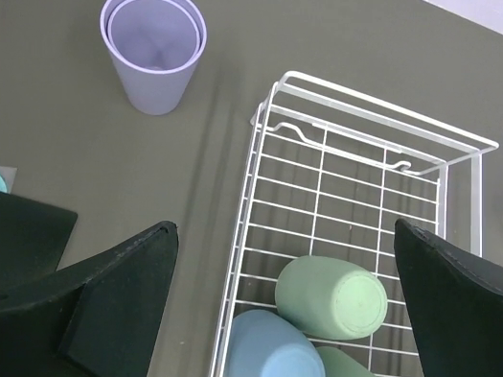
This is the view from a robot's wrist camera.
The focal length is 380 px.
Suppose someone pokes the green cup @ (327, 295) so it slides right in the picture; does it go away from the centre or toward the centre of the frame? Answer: Away from the centre
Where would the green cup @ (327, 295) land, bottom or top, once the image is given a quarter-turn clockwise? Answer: Bottom
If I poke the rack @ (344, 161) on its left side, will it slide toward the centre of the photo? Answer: No
